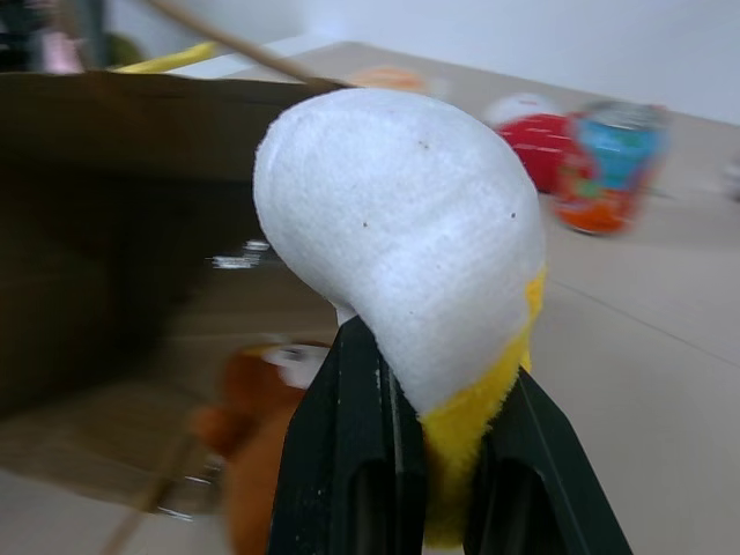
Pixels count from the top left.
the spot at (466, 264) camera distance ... 5.9 cm
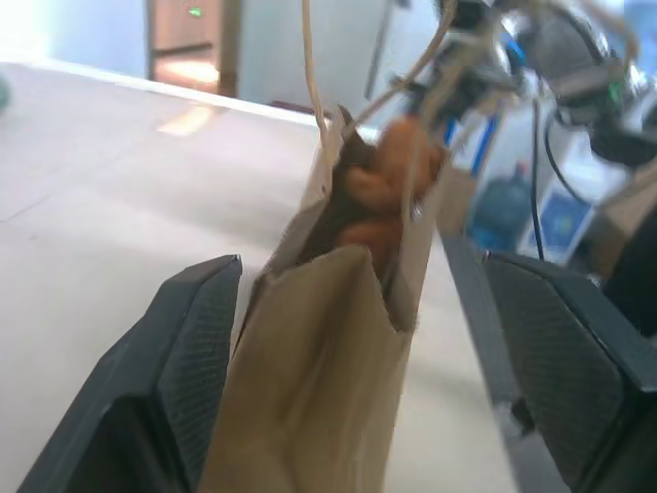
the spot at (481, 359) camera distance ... 28.5 cm
